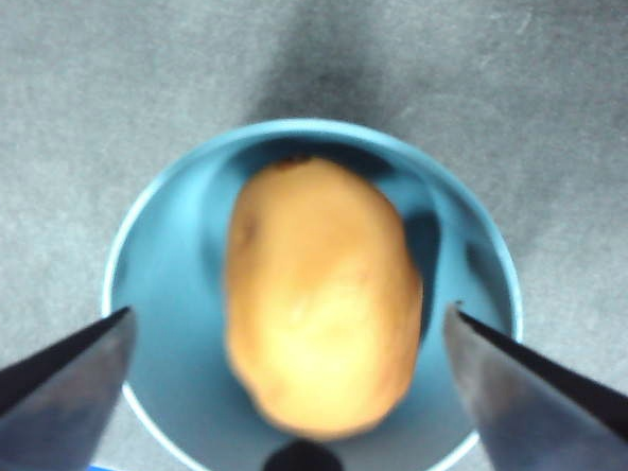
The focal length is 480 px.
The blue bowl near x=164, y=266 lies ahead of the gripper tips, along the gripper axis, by 3.0 centimeters.
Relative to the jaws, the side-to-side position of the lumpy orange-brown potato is 0.8 centimeters right.
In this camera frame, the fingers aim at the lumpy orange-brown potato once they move up.
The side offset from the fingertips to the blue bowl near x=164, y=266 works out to 4.4 centimeters left.
